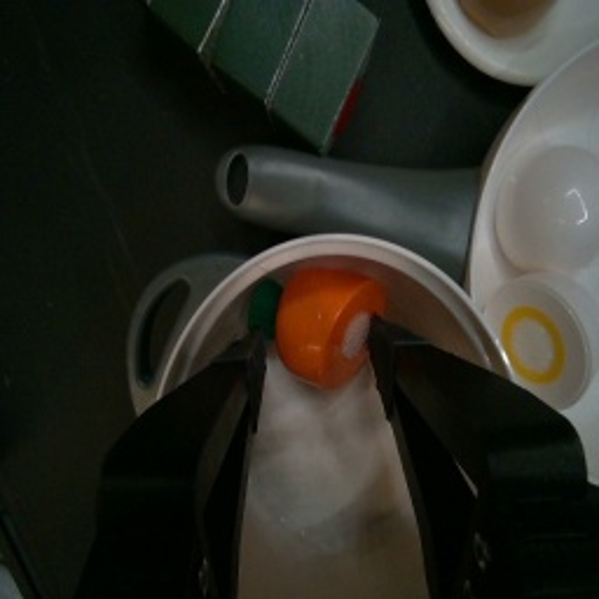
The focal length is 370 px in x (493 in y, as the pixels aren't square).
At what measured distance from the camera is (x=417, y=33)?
17.4cm

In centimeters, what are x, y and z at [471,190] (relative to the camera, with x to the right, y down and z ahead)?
(7.0, -3.3, 14.8)

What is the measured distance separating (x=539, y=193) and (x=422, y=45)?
74 millimetres

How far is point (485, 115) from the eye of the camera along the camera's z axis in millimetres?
172

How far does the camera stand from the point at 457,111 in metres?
0.173

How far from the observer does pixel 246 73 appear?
0.151 metres

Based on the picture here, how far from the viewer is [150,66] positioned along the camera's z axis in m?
0.182

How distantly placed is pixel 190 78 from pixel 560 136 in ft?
0.556

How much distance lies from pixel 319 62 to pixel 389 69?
0.047 meters

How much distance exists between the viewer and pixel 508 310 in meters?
0.160

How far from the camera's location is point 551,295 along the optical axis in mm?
154

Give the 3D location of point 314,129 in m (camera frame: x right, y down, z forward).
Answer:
(0.006, -0.051, 0.147)

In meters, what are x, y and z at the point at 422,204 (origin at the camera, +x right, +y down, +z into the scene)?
(0.050, -0.029, 0.148)

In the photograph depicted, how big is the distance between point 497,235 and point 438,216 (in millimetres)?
35

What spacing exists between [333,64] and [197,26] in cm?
5.9

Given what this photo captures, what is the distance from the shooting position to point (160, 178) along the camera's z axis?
18.5cm

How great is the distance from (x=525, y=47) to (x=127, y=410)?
0.765 ft

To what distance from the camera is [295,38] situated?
148mm
